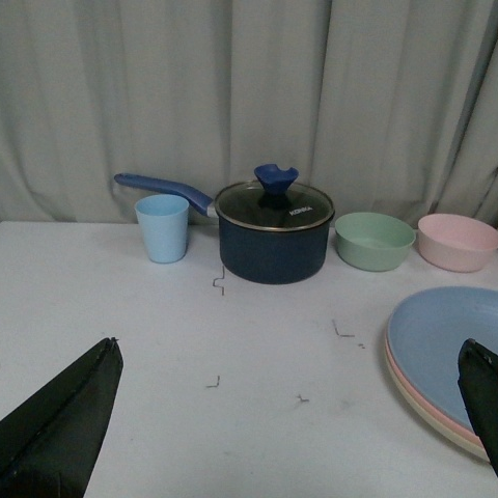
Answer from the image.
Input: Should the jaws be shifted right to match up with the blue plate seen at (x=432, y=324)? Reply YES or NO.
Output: YES
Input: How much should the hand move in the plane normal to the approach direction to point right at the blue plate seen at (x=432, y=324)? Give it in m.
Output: 0.211 meters right and 0.239 meters down
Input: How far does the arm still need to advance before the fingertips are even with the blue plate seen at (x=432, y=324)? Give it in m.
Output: around 0.297 meters
